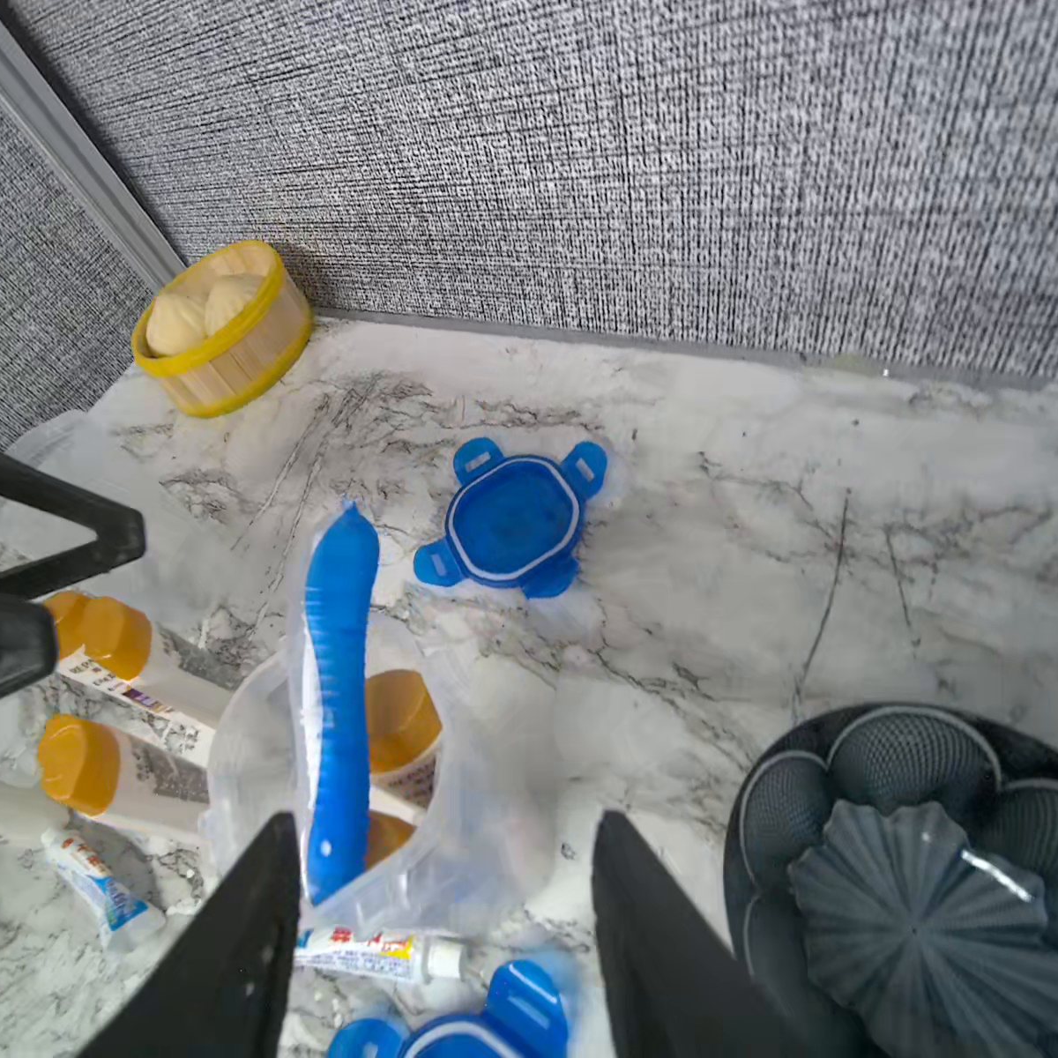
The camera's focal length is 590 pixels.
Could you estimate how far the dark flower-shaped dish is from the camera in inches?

7.7 inches, roughly.

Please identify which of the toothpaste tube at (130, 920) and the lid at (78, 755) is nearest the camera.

That would be the lid.

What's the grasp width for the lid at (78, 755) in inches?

I'd put it at 1.3 inches.

